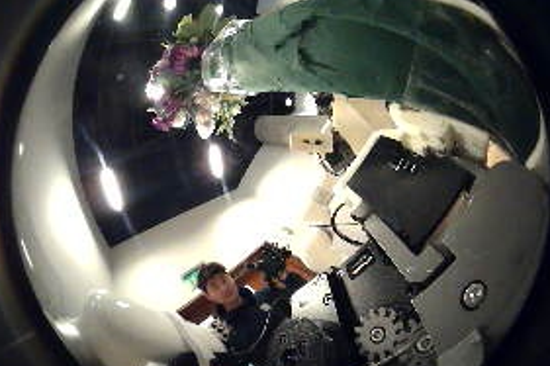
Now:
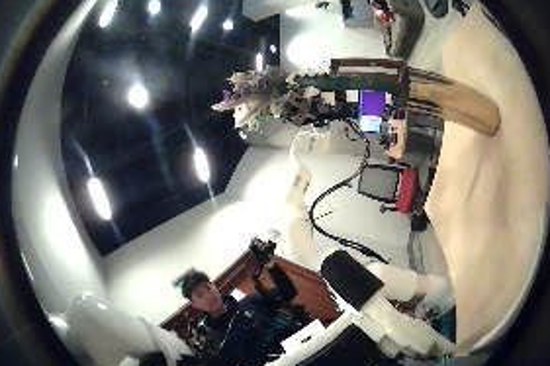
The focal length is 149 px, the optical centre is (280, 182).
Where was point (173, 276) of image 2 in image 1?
[184, 269]
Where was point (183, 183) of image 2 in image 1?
[196, 177]
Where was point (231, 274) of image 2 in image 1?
[244, 269]
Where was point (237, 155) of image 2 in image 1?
[252, 152]
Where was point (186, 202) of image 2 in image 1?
[200, 196]
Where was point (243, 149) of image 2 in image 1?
[258, 147]
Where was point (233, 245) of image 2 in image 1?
[246, 240]
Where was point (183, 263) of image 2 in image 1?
[194, 255]
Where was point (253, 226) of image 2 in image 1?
[266, 222]
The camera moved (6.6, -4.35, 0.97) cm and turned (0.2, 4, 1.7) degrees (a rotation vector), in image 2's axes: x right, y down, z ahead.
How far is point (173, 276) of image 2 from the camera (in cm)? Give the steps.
Same point in image 1: (184, 269)
Lens distortion: too large to triangulate
Estimated depth ≈ 152.5 cm
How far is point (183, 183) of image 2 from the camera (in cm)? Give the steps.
Same point in image 1: (196, 177)
Lens distortion: too large to triangulate
Estimated depth ≈ 277.2 cm
